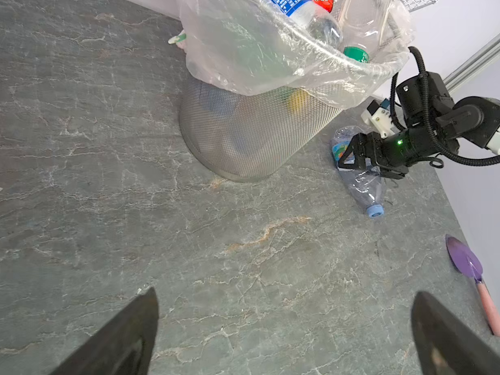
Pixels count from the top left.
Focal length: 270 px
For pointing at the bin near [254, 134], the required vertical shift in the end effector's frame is down.
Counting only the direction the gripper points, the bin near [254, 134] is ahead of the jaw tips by 281 mm.
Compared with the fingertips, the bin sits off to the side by 29 mm to the left.
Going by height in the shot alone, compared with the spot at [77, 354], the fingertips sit higher.
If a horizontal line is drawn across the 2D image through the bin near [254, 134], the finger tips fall below it.
